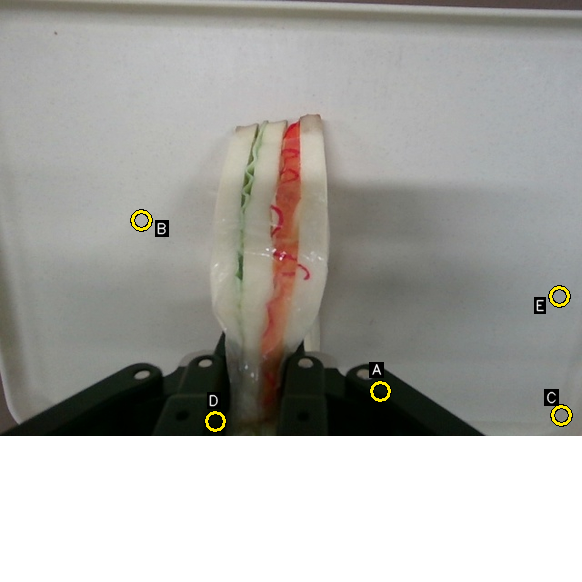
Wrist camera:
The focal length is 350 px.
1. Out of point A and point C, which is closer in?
Point A.
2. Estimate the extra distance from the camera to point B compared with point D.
About 0.105 meters.
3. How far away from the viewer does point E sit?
About 0.216 meters.
